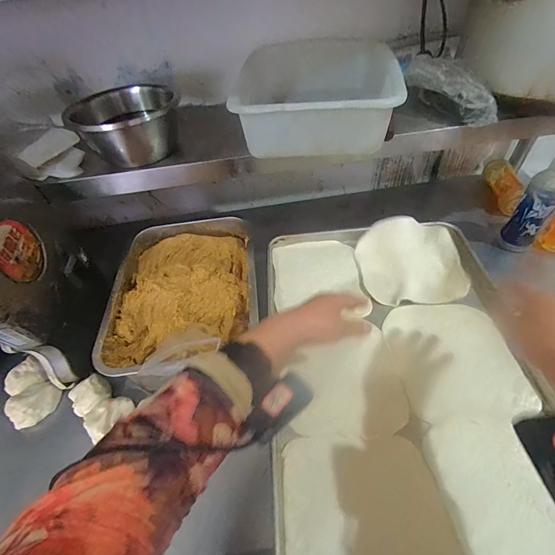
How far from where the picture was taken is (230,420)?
0.289 meters

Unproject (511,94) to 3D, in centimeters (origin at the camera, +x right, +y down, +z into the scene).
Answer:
(40.2, -31.5, 53.7)

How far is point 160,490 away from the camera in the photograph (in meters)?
0.243

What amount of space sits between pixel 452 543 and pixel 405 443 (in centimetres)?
10.6

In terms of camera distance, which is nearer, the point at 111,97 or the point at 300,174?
the point at 111,97

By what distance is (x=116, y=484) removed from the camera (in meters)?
0.225

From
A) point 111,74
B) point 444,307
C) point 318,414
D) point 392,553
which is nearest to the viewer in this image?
point 392,553

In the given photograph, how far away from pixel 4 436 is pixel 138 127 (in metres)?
0.682

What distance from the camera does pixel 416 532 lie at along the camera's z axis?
36.5 cm

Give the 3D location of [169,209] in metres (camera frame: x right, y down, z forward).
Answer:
(-0.361, -0.227, 1.043)

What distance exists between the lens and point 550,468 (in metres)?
0.228

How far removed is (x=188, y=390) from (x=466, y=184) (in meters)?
1.022

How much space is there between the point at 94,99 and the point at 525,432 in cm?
75.6

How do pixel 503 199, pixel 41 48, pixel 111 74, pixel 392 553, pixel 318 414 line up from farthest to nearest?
pixel 503 199
pixel 111 74
pixel 41 48
pixel 318 414
pixel 392 553

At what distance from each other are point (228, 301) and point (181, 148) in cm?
31.3

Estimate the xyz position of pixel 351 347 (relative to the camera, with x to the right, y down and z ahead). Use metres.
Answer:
(0.123, 0.116, 0.518)

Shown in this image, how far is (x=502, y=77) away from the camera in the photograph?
21.14 inches

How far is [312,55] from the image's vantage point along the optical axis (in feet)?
2.240

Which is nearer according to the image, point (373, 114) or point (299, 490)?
point (299, 490)

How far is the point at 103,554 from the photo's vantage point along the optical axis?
0.195 meters

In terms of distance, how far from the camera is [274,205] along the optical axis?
1.002 meters

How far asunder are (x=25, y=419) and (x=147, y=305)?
0.951 ft
